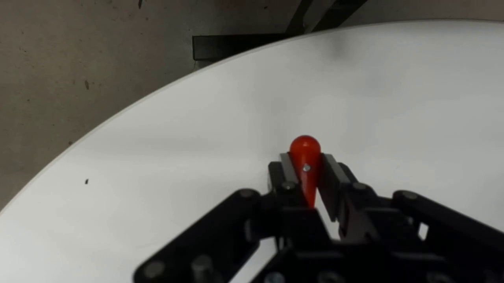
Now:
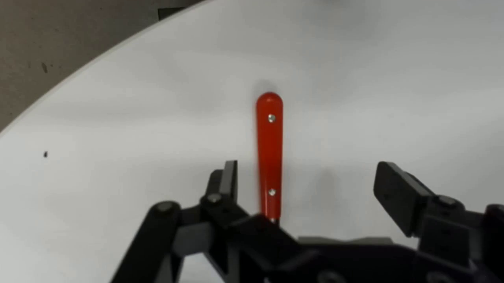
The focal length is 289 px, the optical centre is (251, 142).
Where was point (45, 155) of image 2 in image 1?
[86, 181]
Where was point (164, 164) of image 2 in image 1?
[184, 198]
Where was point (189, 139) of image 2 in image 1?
[208, 177]
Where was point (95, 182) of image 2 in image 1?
[123, 209]
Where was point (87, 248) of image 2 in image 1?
[110, 268]
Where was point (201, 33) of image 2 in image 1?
[225, 86]
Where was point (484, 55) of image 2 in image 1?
[495, 116]
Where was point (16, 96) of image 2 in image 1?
[59, 109]
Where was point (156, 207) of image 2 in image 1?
on the gripper
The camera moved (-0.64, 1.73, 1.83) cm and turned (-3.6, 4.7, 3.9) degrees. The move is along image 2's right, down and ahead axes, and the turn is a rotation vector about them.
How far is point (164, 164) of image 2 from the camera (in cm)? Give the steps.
In image 1: (184, 198)
Lens distortion: small
With the camera's turn undone = (184, 198) rotated by (3.6, -4.7, -3.9) degrees = (163, 186)
Disparity in y = 186 - 164 = 22 px
Pixels from centre = 186 - 142 = 44 px
Depth = (focal length * move down - pixels from centre * move ahead) / disparity = (289 * 1.73 - 44 * 1.83) / 22 = (499.97 - 80.52) / 22 = 419.45 / 22 = 19.1 cm
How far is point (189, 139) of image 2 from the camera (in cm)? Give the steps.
In image 1: (208, 177)
Lens distortion: small
With the camera's turn undone = (208, 177) rotated by (3.6, -4.7, -3.9) degrees = (186, 163)
Disparity in y = 163 - 139 = 24 px
Pixels from centre = 163 - 142 = 21 px
Depth = (focal length * move down - pixels from centre * move ahead) / disparity = (289 * 1.73 - 21 * 1.83) / 24 = (499.97 - 38.43) / 24 = 461.54 / 24 = 19.2 cm
